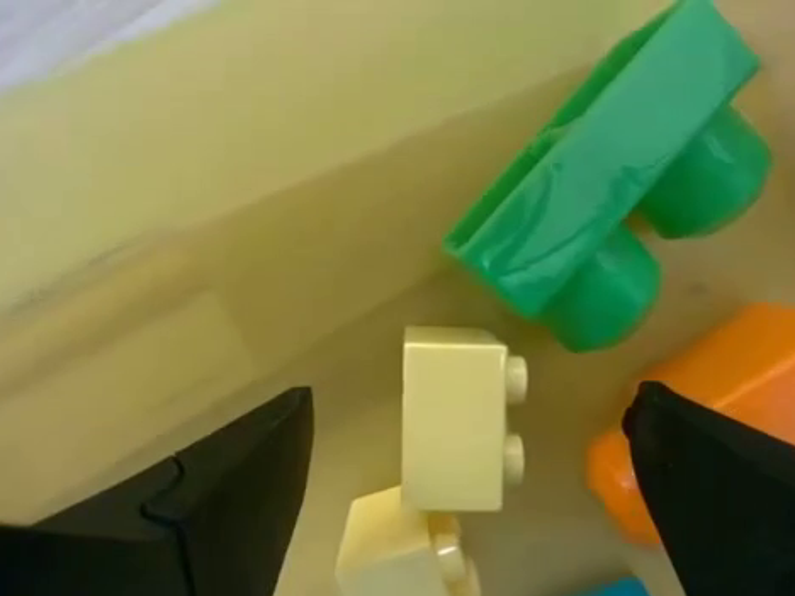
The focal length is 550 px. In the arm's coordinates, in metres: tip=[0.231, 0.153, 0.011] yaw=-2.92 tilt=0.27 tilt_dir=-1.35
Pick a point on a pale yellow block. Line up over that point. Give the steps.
Pale yellow block: at (466, 379)
Going straight down, the gripper lands at: (470, 406)
Gap right in the image ~ 0.000 m
Gap up in the image ~ 0.007 m
Image right, in the arm's axes = (cos(yaw), sin(yaw)) = (cos(-2.92), sin(-2.92)) = (-0.976, -0.220)
Image up, in the arm's axes = (-sin(yaw), cos(yaw)) = (0.220, -0.976)
Move = gap right * image right + gap up * image up = 0.000 * (-0.976, -0.220) + 0.007 * (0.220, -0.976) = (0.002, -0.007) m
New position = tip + move = (0.231, 0.153) + (0.002, -0.007) = (0.233, 0.146) m
Length of the move = sqrt(0.002**2 + (-0.007)**2) = 0.007 m
Lined up to begin with (within 0.02 m)? 0.007 < 0.02, so yes
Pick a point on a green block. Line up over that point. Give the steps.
Green block: at (646, 146)
Going straight down, the gripper lands at: (470, 406)
Gap right in the image ~ 0.031 m
Gap up in the image ~ 0.049 m
Image right, in the arm's axes = (cos(yaw), sin(yaw)) = (cos(-2.92), sin(-2.92)) = (-0.976, -0.220)
Image up, in the arm's axes = (-sin(yaw), cos(yaw)) = (0.220, -0.976)
Move = gap right * image right + gap up * image up = 0.031 * (-0.976, -0.220) + 0.049 * (0.220, -0.976) = (-0.019, -0.055) m
New position = tip + move = (0.231, 0.153) + (-0.019, -0.055) = (0.212, 0.098) m
Length of the move = sqrt((-0.019)**2 + (-0.055)**2) = 0.058 m
Lined up to begin with (within 0.02 m)? 0.058 >= 0.02, so no
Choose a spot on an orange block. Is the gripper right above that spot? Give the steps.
Orange block: at (785, 371)
Going straight down, the gripper lands at: (470, 406)
Gap right in the image ~ 0.059 m
Gap up in the image ~ 0.008 m
Image right, in the arm's axes = (cos(yaw), sin(yaw)) = (cos(-2.92), sin(-2.92)) = (-0.976, -0.220)
Image up, in the arm's axes = (-sin(yaw), cos(yaw)) = (0.220, -0.976)
Move = gap right * image right + gap up * image up = 0.059 * (-0.976, -0.220) + 0.008 * (0.220, -0.976) = (-0.056, -0.021) m
New position = tip + move = (0.231, 0.153) + (-0.056, -0.021) = (0.175, 0.132) m
Length of the move = sqrt((-0.056)**2 + (-0.021)**2) = 0.060 m
Lined up (within 0.02 m)? 0.060 >= 0.02, so no
